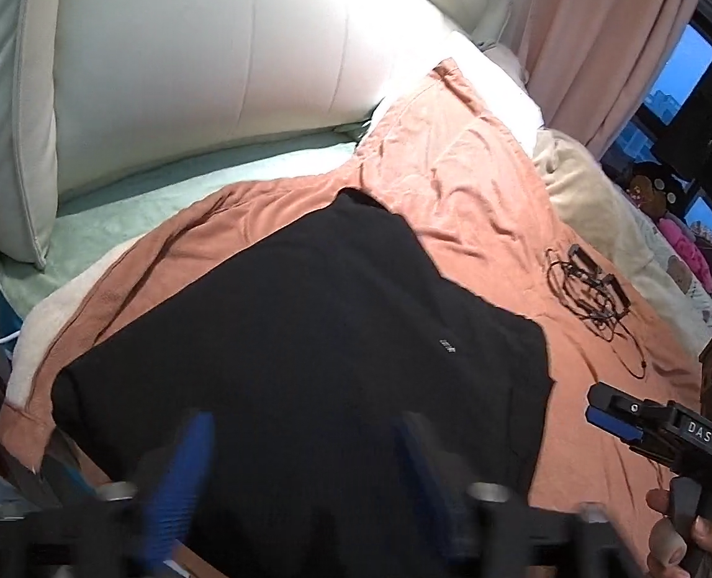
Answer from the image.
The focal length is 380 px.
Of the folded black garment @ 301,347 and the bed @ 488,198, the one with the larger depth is the bed.
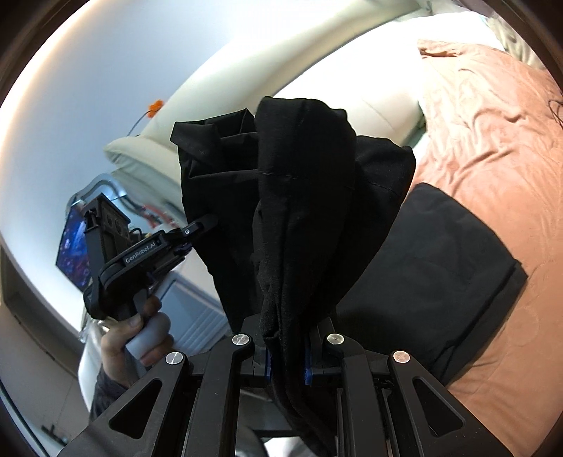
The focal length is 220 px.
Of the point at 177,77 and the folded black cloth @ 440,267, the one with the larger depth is the point at 177,77.
